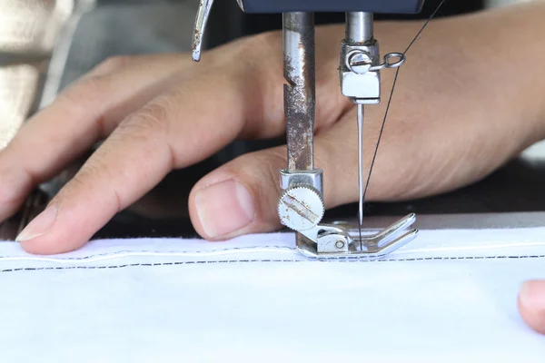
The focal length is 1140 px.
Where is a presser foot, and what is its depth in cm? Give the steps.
Location: (351, 240)
Edge pixels: (296, 245), (416, 234)
Apparent span = √((416 - 296)² + (245 - 234)²) = 121 px
Actual span ≈ 3.0 cm
Depth = focal length · actual span / apparent span = 1140 · 3.0 / 121 = 28.3 cm
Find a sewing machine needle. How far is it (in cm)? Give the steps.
Location: (360, 166)
Edge pixels: (360, 104), (360, 246)
Apparent span = 246 - 104 = 142 px
Actual span ≈ 3.4 cm
Depth = focal length · actual span / apparent span = 1140 · 3.4 / 142 = 27.3 cm
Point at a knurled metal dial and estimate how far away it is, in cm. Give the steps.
Location: (301, 207)
Edge pixels: (278, 210), (323, 204)
Apparent span = √((323 - 278)² + (210 - 204)²) = 45 px
Actual span ≈ 1.1 cm
Depth = focal length · actual span / apparent span = 1140 · 1.1 / 45 = 27.9 cm
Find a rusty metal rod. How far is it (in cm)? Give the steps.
Location: (299, 87)
Edge pixels: (299, 13), (301, 169)
Apparent span = √((301 - 299)² + (169 - 13)²) = 156 px
Actual span ≈ 3.7 cm
Depth = focal length · actual span / apparent span = 1140 · 3.7 / 156 = 27.0 cm
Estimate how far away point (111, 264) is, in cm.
28.4
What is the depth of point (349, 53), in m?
0.256
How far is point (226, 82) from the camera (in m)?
0.352
